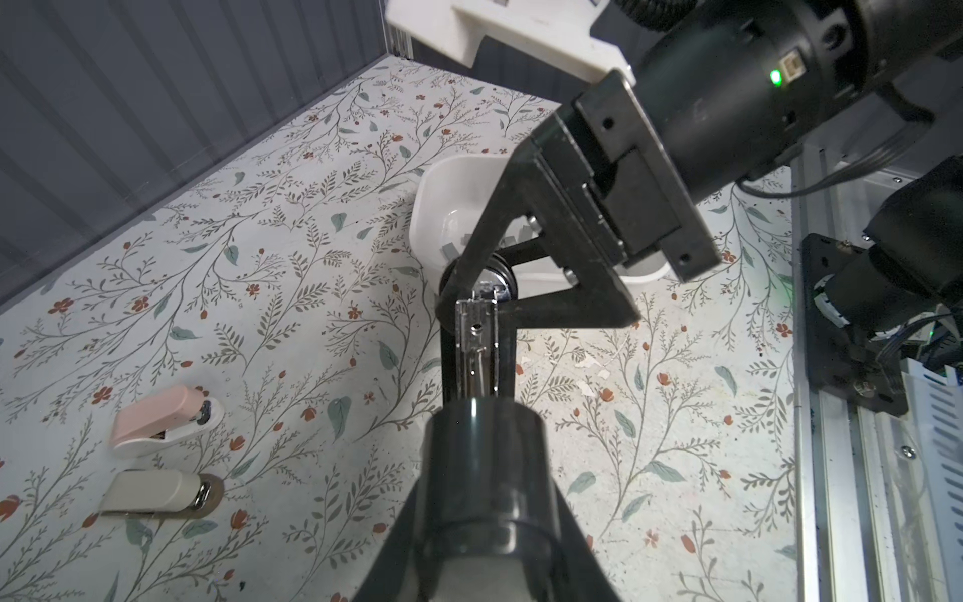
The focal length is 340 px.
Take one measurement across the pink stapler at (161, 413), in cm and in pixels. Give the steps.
Actual size ~ 4.2 cm
Endpoints: (155, 395), (173, 444)
Size in pixels = sqrt((173 - 155)**2 + (444 - 395)**2) = 52 px
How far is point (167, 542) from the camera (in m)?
0.237
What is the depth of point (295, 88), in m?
0.561
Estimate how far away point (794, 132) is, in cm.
11.3
